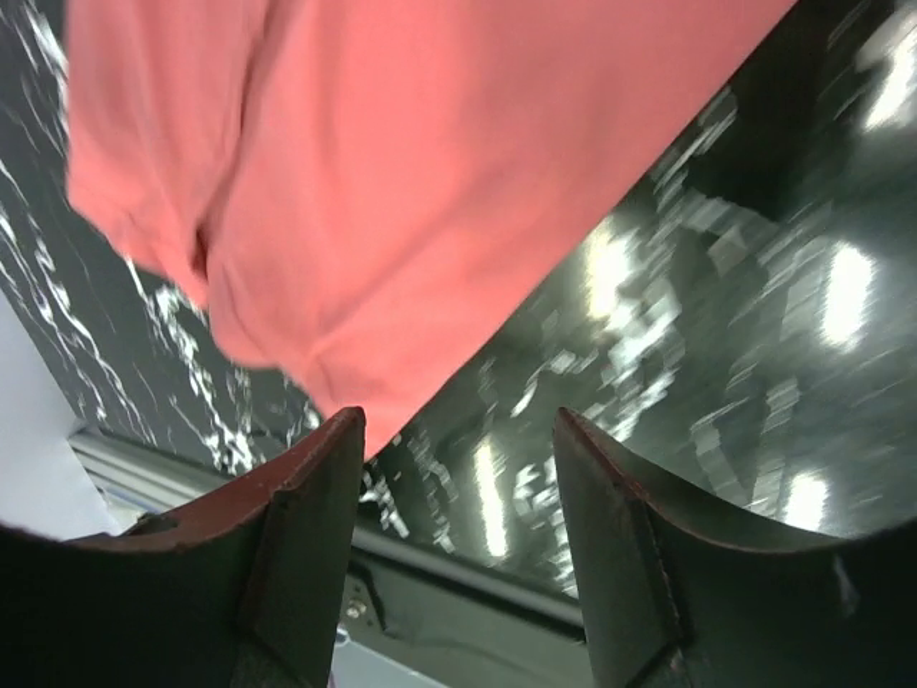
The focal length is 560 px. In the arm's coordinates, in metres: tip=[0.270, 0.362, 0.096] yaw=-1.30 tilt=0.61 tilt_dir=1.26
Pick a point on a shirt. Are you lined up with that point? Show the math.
Shirt: at (403, 172)
Going straight down, the gripper lands at: (574, 297)
Offset right in the picture ~ -0.069 m
Offset up in the picture ~ 0.041 m
Picture right, in the arm's axes = (cos(yaw), sin(yaw)) = (cos(-1.30), sin(-1.30)) = (0.267, -0.964)
Picture up, in the arm's axes = (-sin(yaw), cos(yaw)) = (0.964, 0.267)
Move = offset right * picture right + offset up * picture up = -0.069 * (0.267, -0.964) + 0.041 * (0.964, 0.267) = (0.021, 0.077) m
Goal = tip + move = (0.270, 0.362) + (0.021, 0.077) = (0.291, 0.439) m
Distance to move = sqrt(0.021**2 + 0.077**2) = 0.080 m
Lined up (within 0.02 m)? 0.080 >= 0.02, so no
